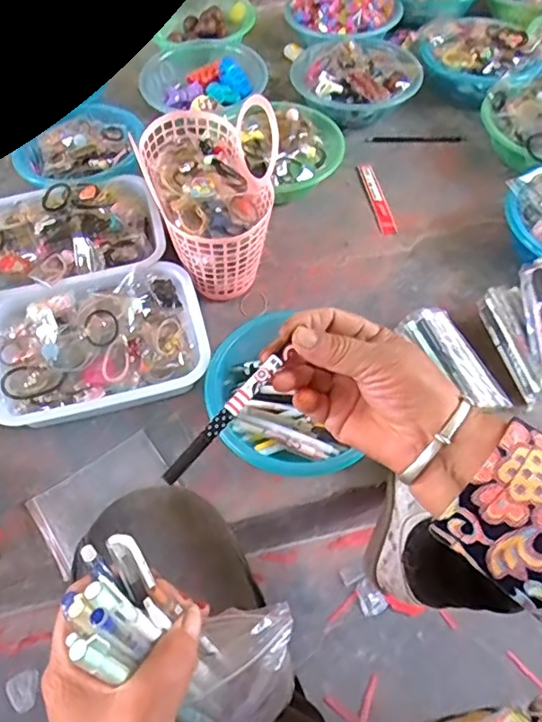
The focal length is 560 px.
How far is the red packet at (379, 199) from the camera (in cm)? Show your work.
Endpoints: (362, 164), (391, 235)
True size ≈ 13.4 cm
Apparent size = sqrt((391 - 362)^2 + (235 - 164)^2) = 77 px
Distance from the camera = focal length * true size / apparent size = 560 * 13.4 / 77 = 97.5 cm
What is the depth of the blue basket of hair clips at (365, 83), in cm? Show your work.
Endpoints: (289, 79), (423, 79)
True size ≈ 25.9 cm
Apparent size = 423 - 289 = 134 px
Distance from the camera = focal length * true size / apparent size = 560 * 25.9 / 134 = 108.2 cm
